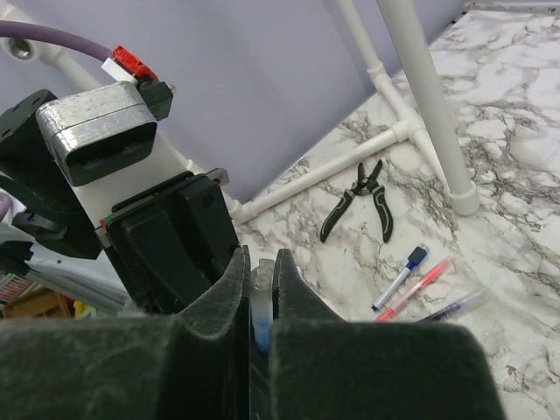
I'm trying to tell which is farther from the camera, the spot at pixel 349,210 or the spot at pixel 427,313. spot at pixel 349,210
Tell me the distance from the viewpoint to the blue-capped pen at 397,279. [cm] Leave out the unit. 45.1
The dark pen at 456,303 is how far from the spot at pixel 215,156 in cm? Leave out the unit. 51.1
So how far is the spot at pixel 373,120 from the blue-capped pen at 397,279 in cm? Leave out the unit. 35.4
